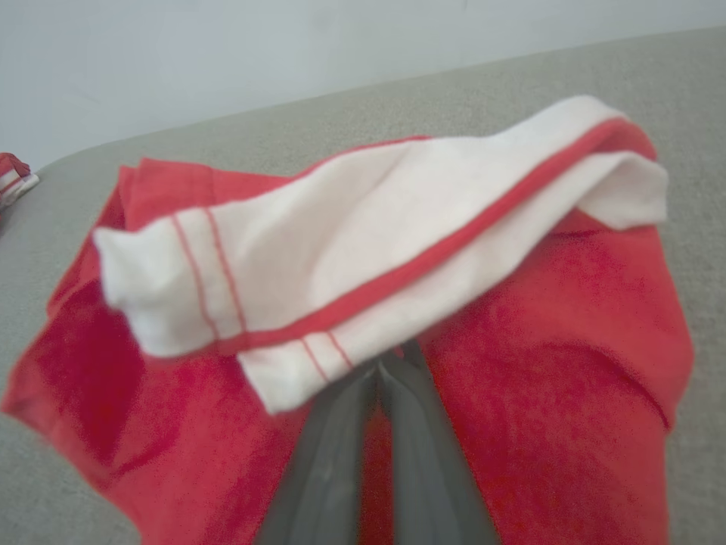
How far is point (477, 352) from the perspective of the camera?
11.1 centimetres

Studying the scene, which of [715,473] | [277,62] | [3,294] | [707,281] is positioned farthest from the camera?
[277,62]

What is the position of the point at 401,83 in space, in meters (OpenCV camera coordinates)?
(0.029, -0.138, 0.278)

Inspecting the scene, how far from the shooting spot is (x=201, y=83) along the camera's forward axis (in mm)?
529

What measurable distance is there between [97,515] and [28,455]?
2.39 inches

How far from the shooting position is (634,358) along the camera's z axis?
0.091 metres

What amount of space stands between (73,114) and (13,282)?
510 mm

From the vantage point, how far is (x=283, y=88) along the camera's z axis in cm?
49.6

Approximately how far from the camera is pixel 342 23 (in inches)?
16.42

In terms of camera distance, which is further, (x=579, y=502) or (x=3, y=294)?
(x=3, y=294)

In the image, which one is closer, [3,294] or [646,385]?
[646,385]

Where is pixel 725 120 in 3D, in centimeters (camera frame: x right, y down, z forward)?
(15.2, -6.4, 14.2)

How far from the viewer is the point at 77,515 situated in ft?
0.453

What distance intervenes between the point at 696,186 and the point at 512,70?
14.5 centimetres

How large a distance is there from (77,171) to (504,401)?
460mm

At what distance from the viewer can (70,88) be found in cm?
60.3

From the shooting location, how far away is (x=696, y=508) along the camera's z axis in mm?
75

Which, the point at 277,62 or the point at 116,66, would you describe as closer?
the point at 277,62

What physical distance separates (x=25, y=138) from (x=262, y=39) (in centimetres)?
58.1

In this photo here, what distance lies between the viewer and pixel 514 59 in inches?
9.57

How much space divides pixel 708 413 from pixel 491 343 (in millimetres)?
59

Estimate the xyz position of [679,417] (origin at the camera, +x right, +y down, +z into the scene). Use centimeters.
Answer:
(8.4, 3.8, 8.7)

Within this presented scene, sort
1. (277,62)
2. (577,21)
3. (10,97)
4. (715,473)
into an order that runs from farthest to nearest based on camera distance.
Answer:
(10,97)
(277,62)
(577,21)
(715,473)
